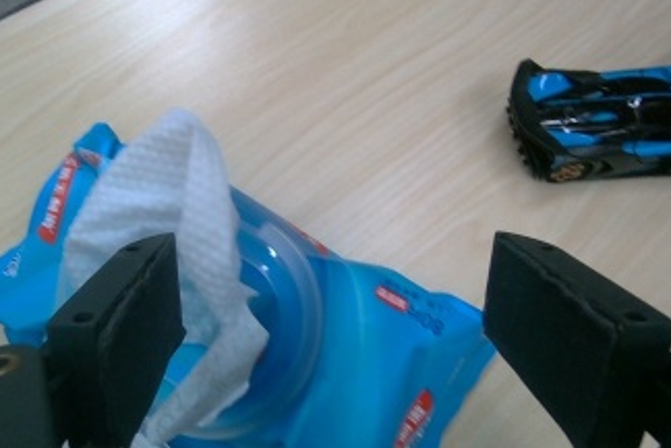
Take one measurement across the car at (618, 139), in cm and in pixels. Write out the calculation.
Real size ≈ 6.4 cm
Opposite edges: (615, 71), (620, 177)
Size in pixels = sqrt((620 - 615)^2 + (177 - 71)^2) = 106 px
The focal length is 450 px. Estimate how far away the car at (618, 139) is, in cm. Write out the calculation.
Depth = focal length * real size / size in pixels = 450 * 6.4 / 106 = 27.2 cm
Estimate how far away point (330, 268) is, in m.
0.156
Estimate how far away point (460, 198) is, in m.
0.260
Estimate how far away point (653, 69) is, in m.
0.269
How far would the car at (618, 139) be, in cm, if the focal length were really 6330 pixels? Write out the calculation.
Depth = focal length * real size / size in pixels = 6330 * 6.4 / 106 = 382.2 cm
